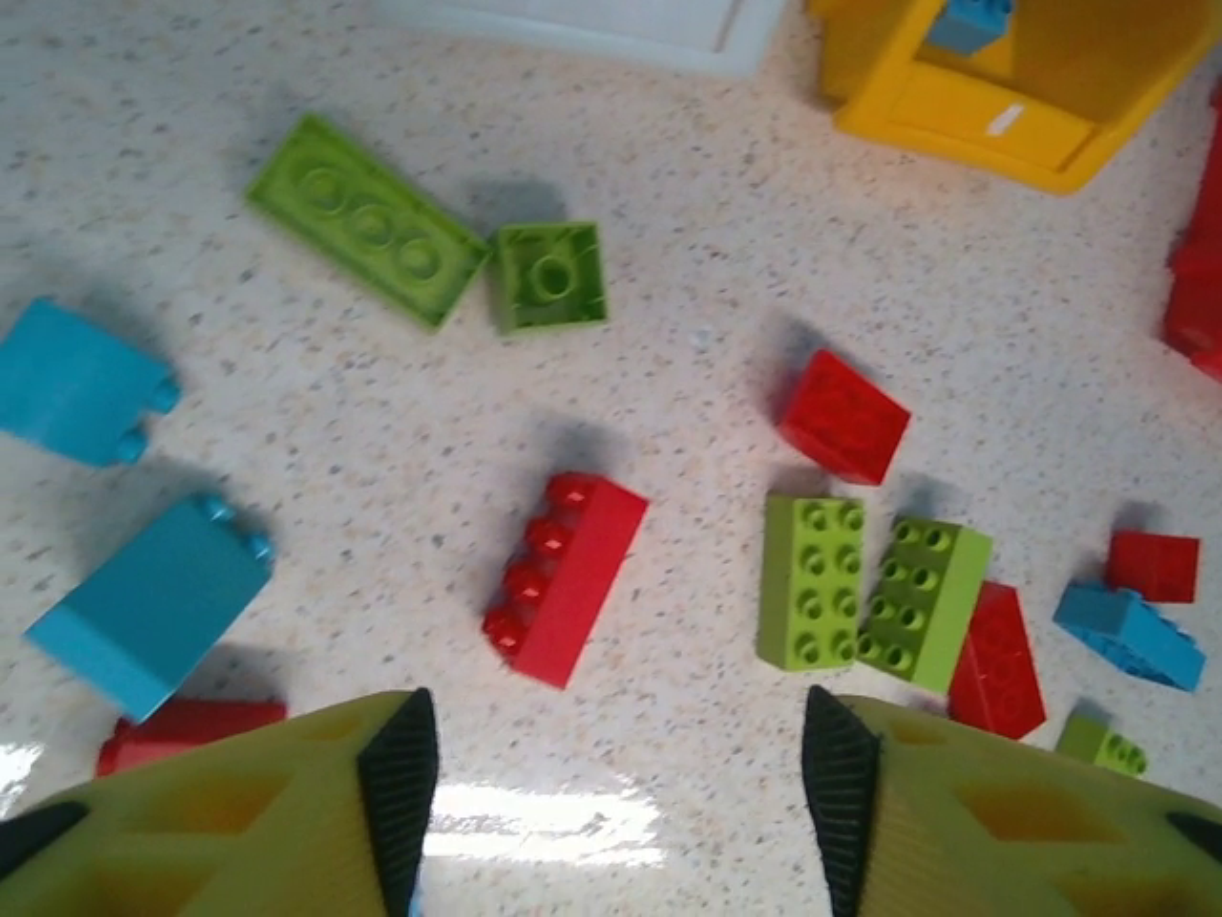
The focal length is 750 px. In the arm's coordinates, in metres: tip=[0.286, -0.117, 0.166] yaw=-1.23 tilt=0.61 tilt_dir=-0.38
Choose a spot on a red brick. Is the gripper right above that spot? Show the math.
Red brick: at (568, 574)
Going straight down, the gripper lands at: (418, 553)
Offset right in the image ≈ 0.039 m
Offset up in the image ≈ -0.004 m
Image right, in the arm's axes = (cos(yaw), sin(yaw)) = (cos(-1.23), sin(-1.23)) = (0.334, -0.942)
Image up, in the arm's axes = (-sin(yaw), cos(yaw)) = (0.942, 0.334)
Move = offset right · image right + offset up · image up = 0.039 · (0.334, -0.942) + (-0.004) · (0.942, 0.334) = (0.009, -0.038) m
Goal = tip + move = (0.286, -0.117) + (0.009, -0.038) = (0.295, -0.155) m
Length of the move = √(0.009² + (-0.038)²) = 0.039 m
Lined up (within 0.02 m)? 0.039 ≥ 0.02, so no
